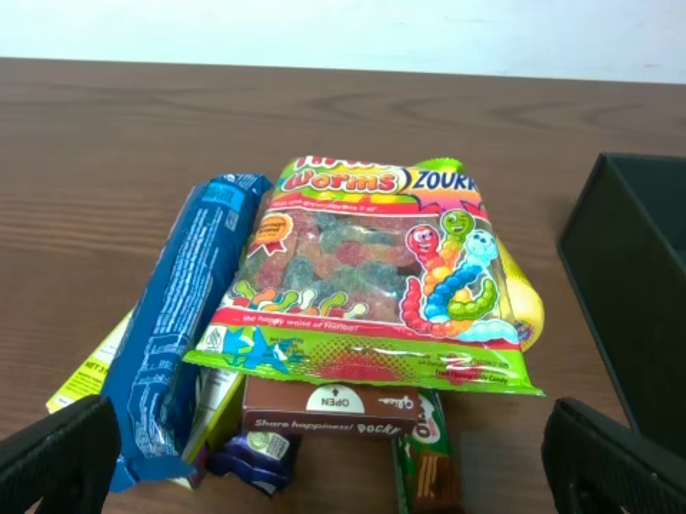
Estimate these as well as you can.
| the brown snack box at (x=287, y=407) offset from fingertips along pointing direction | 74 millimeters. |
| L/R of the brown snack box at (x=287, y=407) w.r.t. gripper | Left. |
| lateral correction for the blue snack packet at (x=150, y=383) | Left. |
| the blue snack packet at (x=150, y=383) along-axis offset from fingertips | 71 millimeters. |
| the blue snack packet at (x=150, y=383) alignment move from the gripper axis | Left: 70 millimeters; down: 53 millimeters. |
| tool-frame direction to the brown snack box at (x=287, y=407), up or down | Down. |
